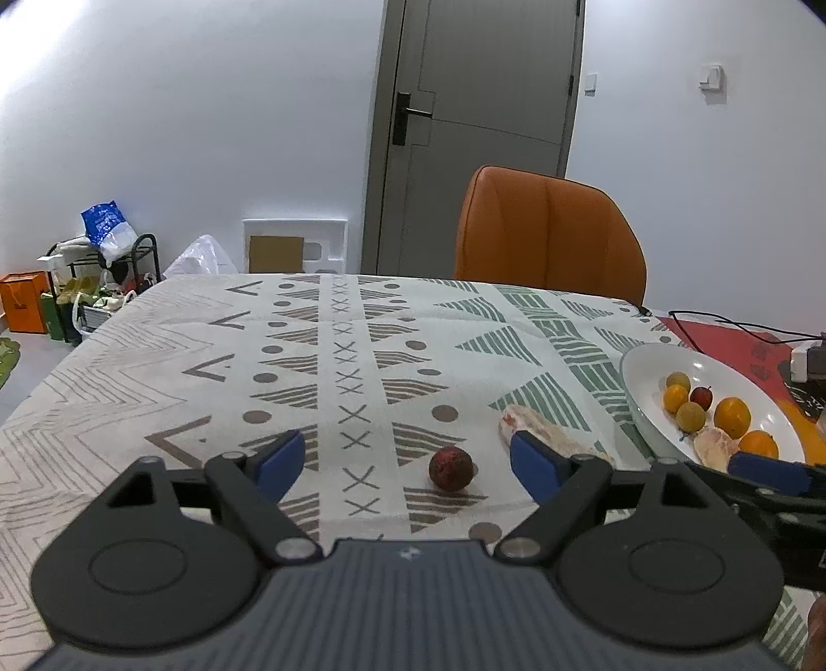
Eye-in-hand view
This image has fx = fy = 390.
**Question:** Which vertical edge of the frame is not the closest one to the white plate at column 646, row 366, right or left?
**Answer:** left

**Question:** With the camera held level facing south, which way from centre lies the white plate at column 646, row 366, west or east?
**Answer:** west

